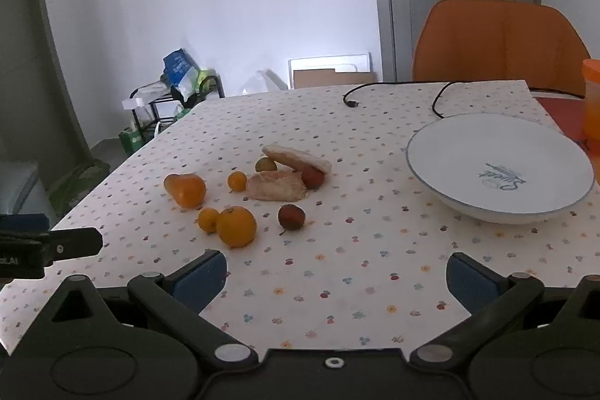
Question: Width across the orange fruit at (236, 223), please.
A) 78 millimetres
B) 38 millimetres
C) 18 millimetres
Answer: B)

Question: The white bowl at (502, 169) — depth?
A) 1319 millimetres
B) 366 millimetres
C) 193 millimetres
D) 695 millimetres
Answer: B)

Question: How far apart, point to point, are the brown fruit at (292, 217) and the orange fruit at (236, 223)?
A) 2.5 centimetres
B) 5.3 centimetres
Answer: B)

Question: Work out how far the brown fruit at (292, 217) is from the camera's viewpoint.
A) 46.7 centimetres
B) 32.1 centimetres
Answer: B)

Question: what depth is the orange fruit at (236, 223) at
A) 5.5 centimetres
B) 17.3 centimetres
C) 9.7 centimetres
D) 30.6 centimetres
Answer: D)

